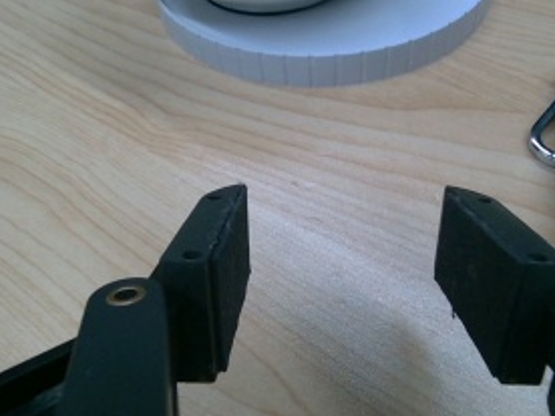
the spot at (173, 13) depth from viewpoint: 196 millimeters
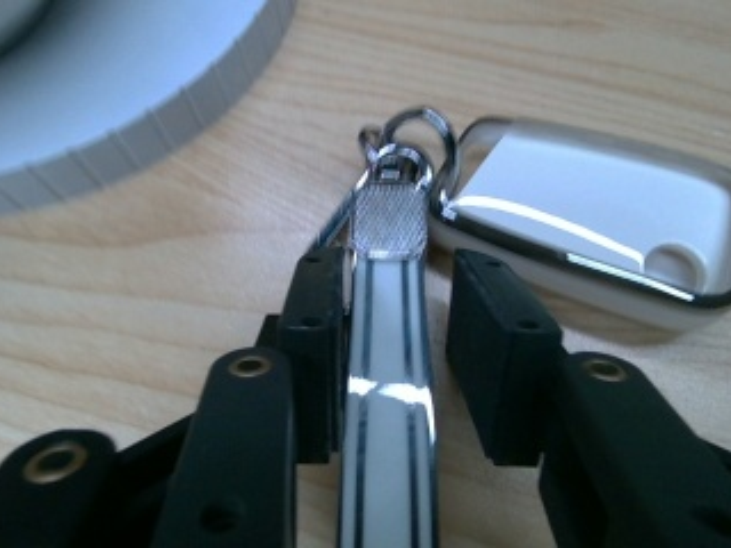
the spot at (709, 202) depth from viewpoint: 109 millimeters
